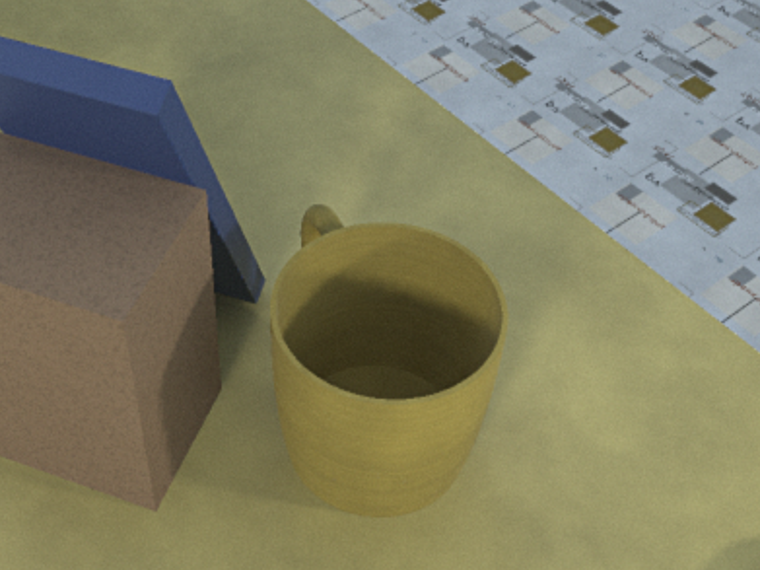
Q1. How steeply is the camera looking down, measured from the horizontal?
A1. 49°

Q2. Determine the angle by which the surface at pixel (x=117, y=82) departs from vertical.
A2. 67°

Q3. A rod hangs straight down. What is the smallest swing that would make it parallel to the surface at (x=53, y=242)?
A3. 90°

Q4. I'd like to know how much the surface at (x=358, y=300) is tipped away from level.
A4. 87°

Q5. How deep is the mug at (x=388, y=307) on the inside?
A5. 81 millimetres

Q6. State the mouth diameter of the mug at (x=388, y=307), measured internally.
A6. 81 millimetres

